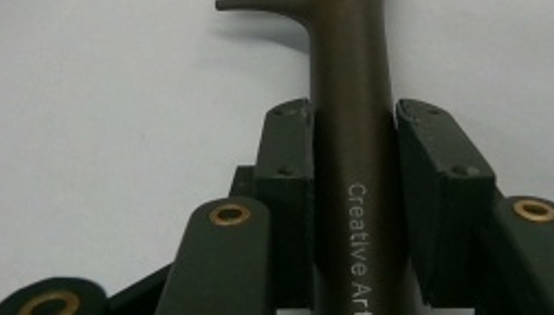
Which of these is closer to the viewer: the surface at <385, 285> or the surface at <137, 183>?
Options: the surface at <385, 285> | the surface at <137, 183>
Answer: the surface at <385, 285>
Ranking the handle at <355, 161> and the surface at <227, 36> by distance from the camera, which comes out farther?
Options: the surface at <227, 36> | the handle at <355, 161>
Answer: the surface at <227, 36>
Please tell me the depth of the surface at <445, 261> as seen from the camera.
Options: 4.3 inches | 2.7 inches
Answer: 2.7 inches
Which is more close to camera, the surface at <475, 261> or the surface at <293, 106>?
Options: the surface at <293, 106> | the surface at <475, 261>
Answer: the surface at <475, 261>
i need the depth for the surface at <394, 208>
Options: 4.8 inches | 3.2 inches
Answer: 3.2 inches
